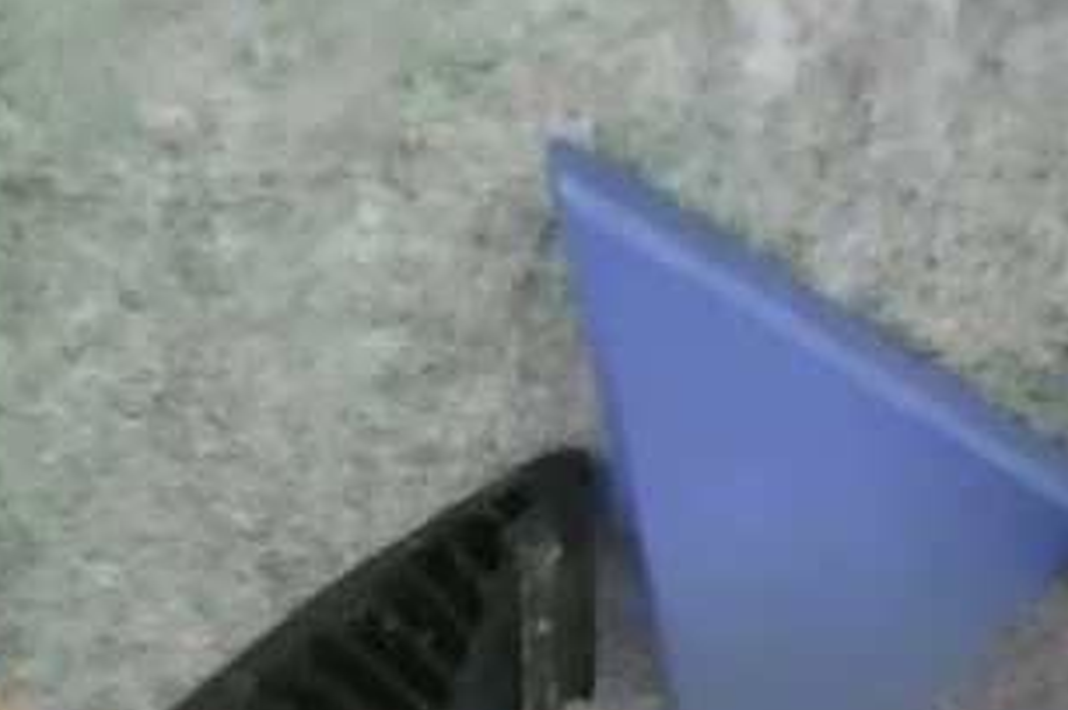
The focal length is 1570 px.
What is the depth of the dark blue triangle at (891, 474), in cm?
11.2
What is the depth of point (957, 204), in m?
0.109
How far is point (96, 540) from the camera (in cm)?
11.8
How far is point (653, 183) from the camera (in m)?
0.107
